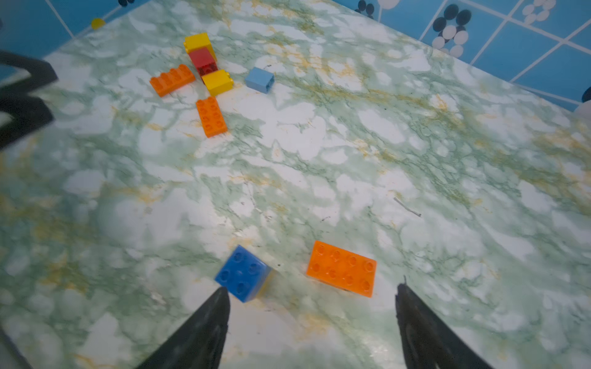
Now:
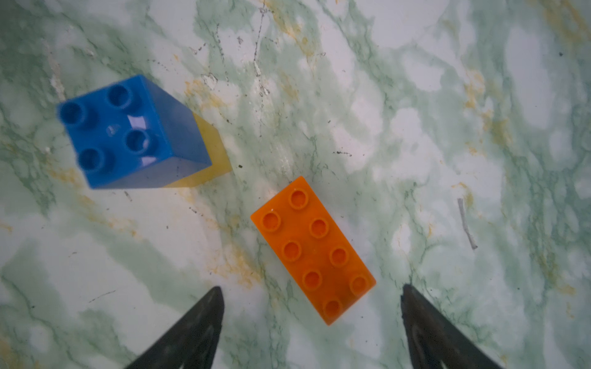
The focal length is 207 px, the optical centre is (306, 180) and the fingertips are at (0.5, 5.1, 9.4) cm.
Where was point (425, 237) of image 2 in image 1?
[394, 229]
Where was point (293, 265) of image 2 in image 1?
[336, 280]
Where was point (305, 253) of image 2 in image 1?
[338, 271]
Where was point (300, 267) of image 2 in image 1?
[340, 278]
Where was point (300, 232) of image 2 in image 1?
[330, 263]
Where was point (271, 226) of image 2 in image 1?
[317, 269]
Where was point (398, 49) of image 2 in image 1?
[318, 155]
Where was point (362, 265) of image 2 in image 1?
[366, 258]
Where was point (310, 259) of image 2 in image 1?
[342, 272]
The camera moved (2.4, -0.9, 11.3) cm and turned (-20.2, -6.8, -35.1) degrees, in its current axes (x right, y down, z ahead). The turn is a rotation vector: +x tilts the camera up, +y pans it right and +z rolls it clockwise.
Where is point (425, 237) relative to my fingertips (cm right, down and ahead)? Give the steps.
Same point in image 1: (394, 229)
Lens distortion: small
With the camera's turn undone = (394, 229) rotated by (20.2, 6.8, 35.1) degrees = (394, 208)
Disparity in x = 394 − 425 = -31 px
Pixels from centre = 394 − 306 = 88 px
Depth = (focal length × move right − pixels from centre × move ahead) ÷ disparity = (207 × 2.4 − 88 × 11.3) ÷ (-31) = (496.8 − 994.4) ÷ (-31) = -497.6 ÷ (-31) = 16.1 cm
Right of the camera ≈ 9.3 cm
Down from the camera ≈ 4.1 cm
Offset = (right, down, depth) − fingertips = (9.3, 4.1, 16.1) − (0.5, 5.1, 9.4) = (8.8, -1.0, 6.7) cm
Between the fingers? no
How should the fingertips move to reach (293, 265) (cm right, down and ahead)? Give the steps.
Same point in image 1: (336, 280)
Lens distortion: small
With the camera's turn undone = (336, 280) rotated by (20.2, 6.8, 35.1) degrees = (319, 211)
Disparity in y = 211 − 265 = -54 px
Pixels from centre = 211 − 180 = 31 px
Depth = (focal length × move down − pixels from centre × move ahead) ÷ disparity = (207 × (-0.9) − 31 × 11.3) ÷ (-54) = (-186.3 − 350.3) ÷ (-54) = -536.6 ÷ (-54) = 9.9 cm
Right of the camera ≈ -0.6 cm
Down from the camera ≈ 3.8 cm
Offset = (right, down, depth) − fingertips = (-0.6, 3.8, 9.9) − (0.5, 5.1, 9.4) = (-1.1, -1.3, 0.5) cm
Between the fingers? maybe
